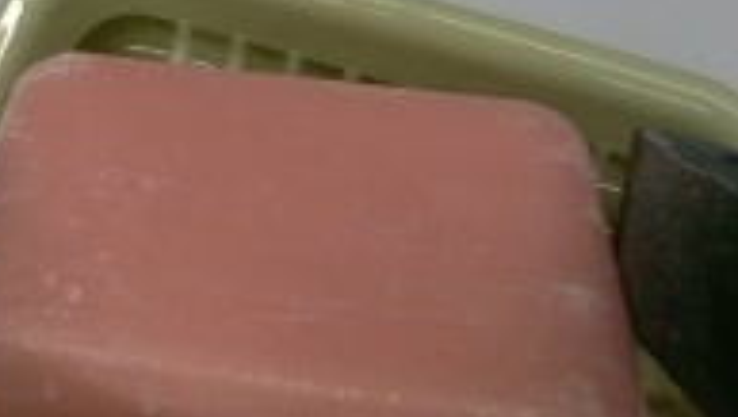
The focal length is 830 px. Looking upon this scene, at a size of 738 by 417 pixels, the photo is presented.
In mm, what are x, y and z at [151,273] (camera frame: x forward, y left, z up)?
(77, 20, -6)

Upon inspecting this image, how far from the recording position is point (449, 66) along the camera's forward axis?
13.0 centimetres

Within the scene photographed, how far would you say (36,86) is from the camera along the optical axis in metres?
0.089

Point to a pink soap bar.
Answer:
(284,285)

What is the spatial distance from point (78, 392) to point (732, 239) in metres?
0.065

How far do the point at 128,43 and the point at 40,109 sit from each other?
0.057 meters

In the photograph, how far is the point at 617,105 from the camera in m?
0.128

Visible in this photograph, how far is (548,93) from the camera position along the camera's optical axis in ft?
0.423

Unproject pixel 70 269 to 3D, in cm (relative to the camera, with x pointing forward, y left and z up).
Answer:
(7.6, 2.8, -0.6)

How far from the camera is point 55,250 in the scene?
77mm

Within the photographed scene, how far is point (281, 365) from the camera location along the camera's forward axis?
0.073 meters

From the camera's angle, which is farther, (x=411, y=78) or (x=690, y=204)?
(x=411, y=78)

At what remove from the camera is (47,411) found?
0.084 m

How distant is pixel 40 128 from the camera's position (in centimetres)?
8.6

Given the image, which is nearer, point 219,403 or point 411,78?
point 219,403

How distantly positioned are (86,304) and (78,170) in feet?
0.049
